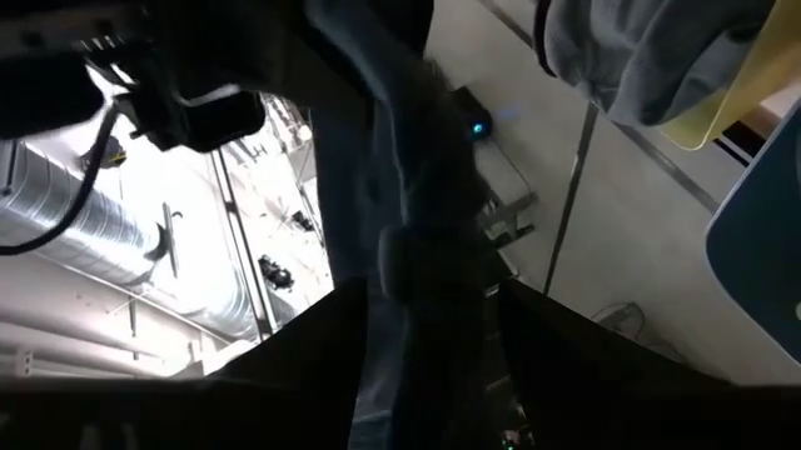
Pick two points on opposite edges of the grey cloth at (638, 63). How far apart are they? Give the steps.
Actual size ≈ 15.6 cm
Opposite edges: (547, 63), (741, 63)
Apparent size = 741 − 547 = 194 px
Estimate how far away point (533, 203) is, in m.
3.591
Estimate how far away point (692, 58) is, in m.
0.260
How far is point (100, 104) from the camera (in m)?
0.146
